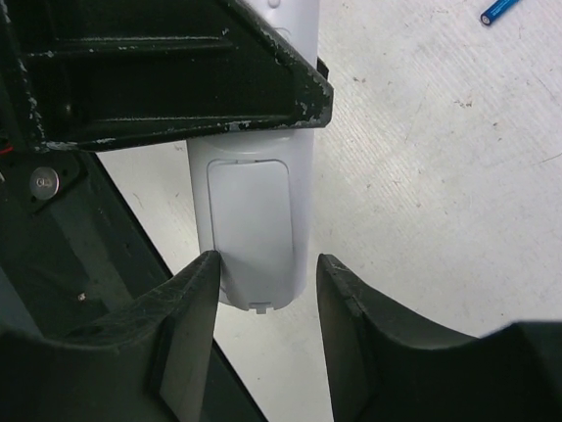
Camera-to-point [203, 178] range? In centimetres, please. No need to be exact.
13
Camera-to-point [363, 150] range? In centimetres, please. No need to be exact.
30
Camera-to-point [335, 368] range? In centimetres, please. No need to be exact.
10
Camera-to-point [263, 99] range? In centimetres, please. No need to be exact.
11
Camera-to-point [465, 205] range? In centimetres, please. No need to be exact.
29
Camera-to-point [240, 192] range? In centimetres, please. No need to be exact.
13
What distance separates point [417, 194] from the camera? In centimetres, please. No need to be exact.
29
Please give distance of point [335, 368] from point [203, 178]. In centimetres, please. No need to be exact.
7
